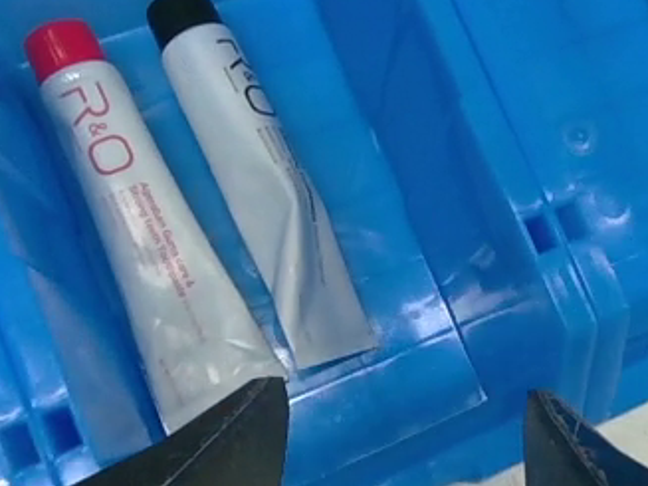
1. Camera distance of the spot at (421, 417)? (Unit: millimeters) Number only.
314
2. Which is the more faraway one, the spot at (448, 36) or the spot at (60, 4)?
spot at (60, 4)
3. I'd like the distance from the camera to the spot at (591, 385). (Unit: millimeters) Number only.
240
